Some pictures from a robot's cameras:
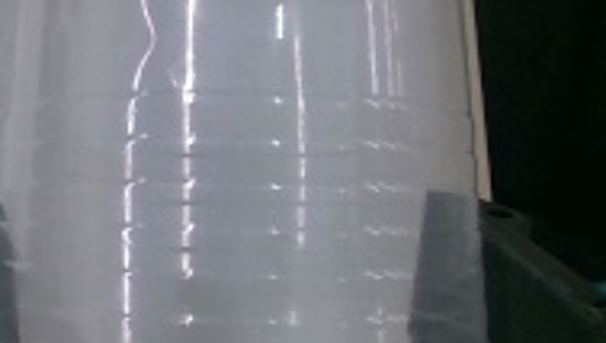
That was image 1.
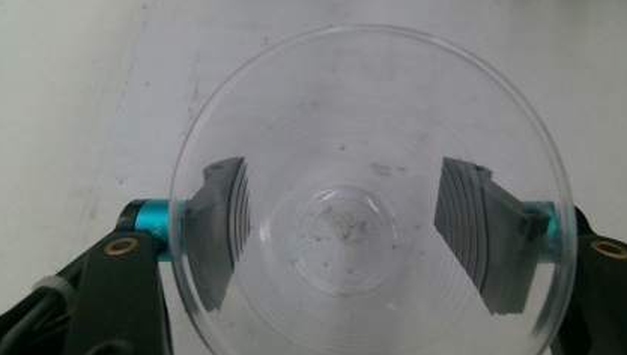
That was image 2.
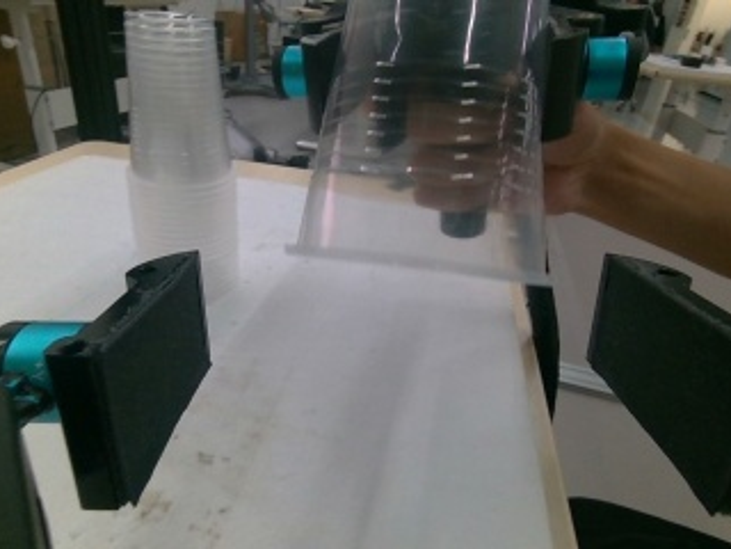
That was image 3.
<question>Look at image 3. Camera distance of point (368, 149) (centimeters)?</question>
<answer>12.0 centimetres</answer>
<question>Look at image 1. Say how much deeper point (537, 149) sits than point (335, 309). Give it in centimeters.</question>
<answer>26.8 centimetres</answer>
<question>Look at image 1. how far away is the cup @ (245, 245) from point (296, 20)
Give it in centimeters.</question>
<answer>2.9 centimetres</answer>
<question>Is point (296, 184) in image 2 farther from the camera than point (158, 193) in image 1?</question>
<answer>yep</answer>
